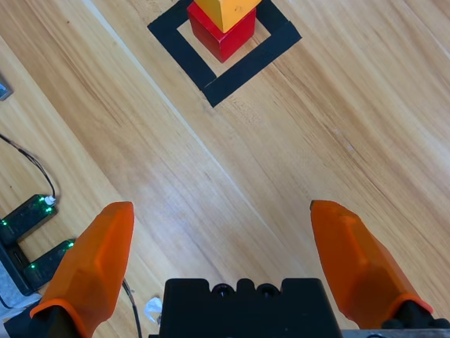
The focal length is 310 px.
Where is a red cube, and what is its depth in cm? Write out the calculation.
Position in the image: (221, 44)
Edges: (192, 30), (251, 36)
Apparent span = √((251 − 192)² + (36 − 30)²) = 59 px
Physical span ≈ 5.2 cm
Depth = focal length × physical span / apparent span = 310 × 5.2 / 59 = 27.3 cm
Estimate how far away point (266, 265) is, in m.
0.277
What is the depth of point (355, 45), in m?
0.273
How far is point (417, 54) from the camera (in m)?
0.268
